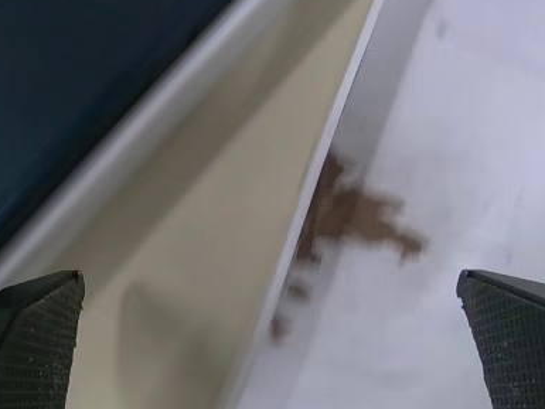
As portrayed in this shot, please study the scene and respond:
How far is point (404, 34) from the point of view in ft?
0.504

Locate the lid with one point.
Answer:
(514, 268)

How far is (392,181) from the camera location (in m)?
0.144

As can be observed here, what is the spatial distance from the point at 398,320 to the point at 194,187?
59mm

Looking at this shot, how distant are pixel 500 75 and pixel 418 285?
6.2cm

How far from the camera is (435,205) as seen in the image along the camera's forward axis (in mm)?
145

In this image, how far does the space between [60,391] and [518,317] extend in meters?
0.072

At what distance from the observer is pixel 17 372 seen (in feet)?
0.220

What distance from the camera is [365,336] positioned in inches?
5.24

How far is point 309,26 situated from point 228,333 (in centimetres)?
8.2

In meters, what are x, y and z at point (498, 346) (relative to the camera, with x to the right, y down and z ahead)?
(0.037, 0.023, 0.092)

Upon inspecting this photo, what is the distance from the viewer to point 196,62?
130 millimetres

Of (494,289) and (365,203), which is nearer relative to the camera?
(494,289)

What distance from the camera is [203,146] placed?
5.41 inches

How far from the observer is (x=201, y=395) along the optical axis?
0.412 ft

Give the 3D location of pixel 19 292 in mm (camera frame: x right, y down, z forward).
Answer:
(-38, 13, 80)
